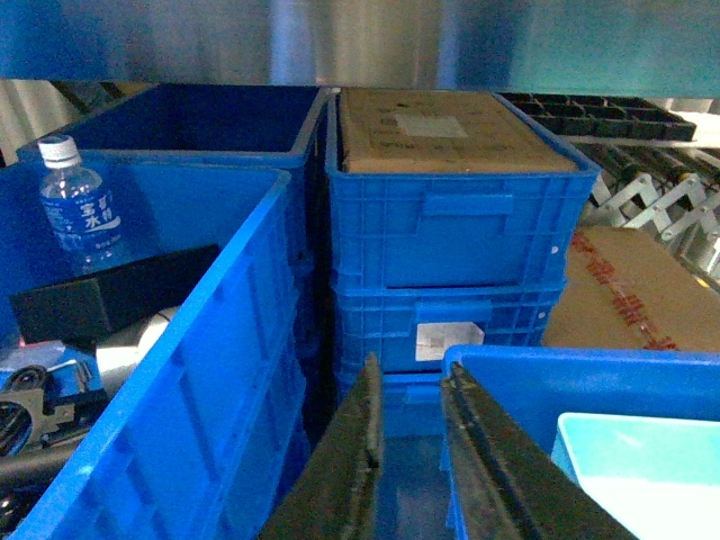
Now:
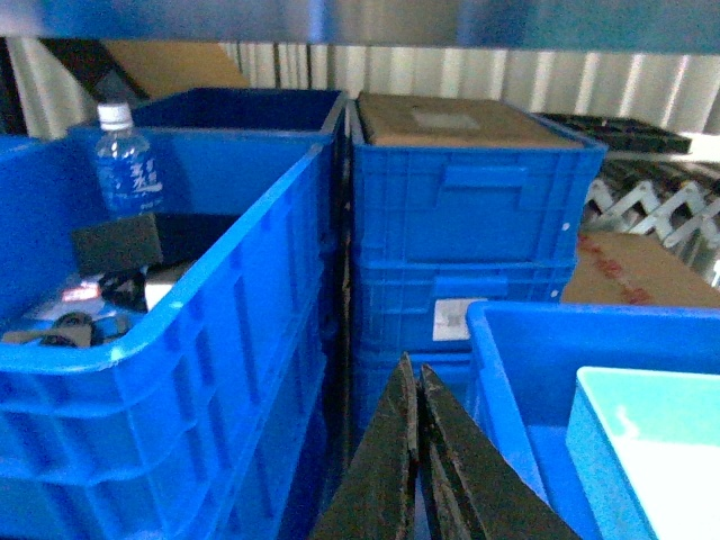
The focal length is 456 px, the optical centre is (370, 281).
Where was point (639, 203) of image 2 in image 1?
[638, 195]
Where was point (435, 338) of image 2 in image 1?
[419, 358]
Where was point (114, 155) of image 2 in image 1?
[62, 195]
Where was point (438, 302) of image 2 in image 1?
[420, 325]
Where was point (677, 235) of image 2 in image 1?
[676, 228]
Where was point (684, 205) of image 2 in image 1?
[685, 197]
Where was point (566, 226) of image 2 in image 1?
[555, 250]
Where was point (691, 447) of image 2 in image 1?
[675, 487]
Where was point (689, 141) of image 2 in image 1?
[693, 127]
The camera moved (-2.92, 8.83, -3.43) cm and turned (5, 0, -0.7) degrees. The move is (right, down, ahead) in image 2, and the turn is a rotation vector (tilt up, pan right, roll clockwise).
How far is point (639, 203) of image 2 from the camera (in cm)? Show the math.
Match in image 1: (638, 195)
Lens distortion: small
Without the rotation = (638, 195) rotated by (-5, 0, 0.7) degrees = (636, 239)
Shift in y = 239 - 203 = 36 px
Pixels from centre = 239 - 281 = -42 px
Depth = (focal length * move down - pixels from centre * move ahead) / shift = (456 * 8.83 - (-42) * (-3.43)) / 36 = (4026.48 - 144.06) / 36 = 3882.42 / 36 = 107.8 cm
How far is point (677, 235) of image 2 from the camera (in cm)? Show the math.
Match in image 1: (676, 228)
Lens distortion: small
Without the rotation = (676, 228) rotated by (-5, 0, 0.7) degrees = (675, 272)
Shift in y = 272 - 235 = 37 px
Pixels from centre = 272 - 281 = -9 px
Depth = (focal length * move down - pixels from centre * move ahead) / shift = (456 * 8.83 - (-9) * (-3.43)) / 37 = (4026.48 - 30.87) / 37 = 3995.61 / 37 = 108.0 cm
